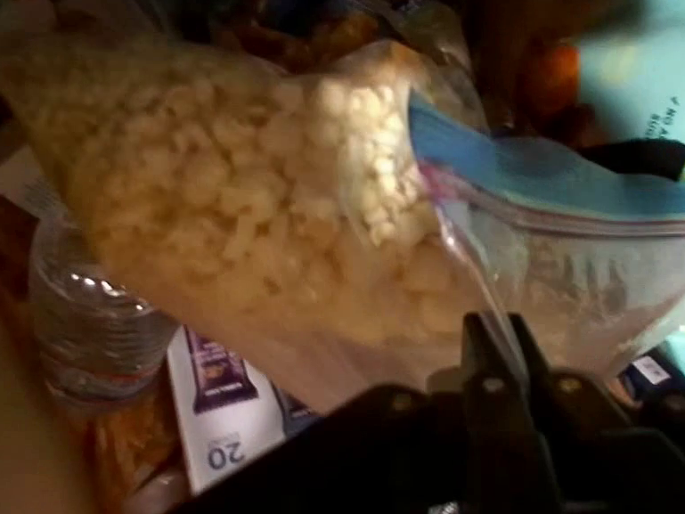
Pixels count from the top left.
Question: is the point at (x=7, y=283) closer than 7 inches to the camera
Answer: no

Question: Give me the range from the camera to the point at (x=40, y=400).
Answer: 15.1 inches

Question: how far between the point at (x=272, y=29) and the point at (x=635, y=69)
Answer: 7.3 inches

Question: Is the point at (x=1, y=471) less than 7 inches away from where the picture was taken?
Answer: no

Question: Which object lies further away from the lens, the point at (x=453, y=55) or the point at (x=85, y=274)?
Answer: the point at (x=453, y=55)

Question: Give me the range from the camera to the point at (x=272, y=29).
Answer: 13.0 inches

Question: distance from the point at (x=7, y=283) to the point at (x=453, y=55)?
Answer: 10.5 inches

Question: Give the depth of the point at (x=635, y=69) relative to the camera.
Answer: 13.2 inches

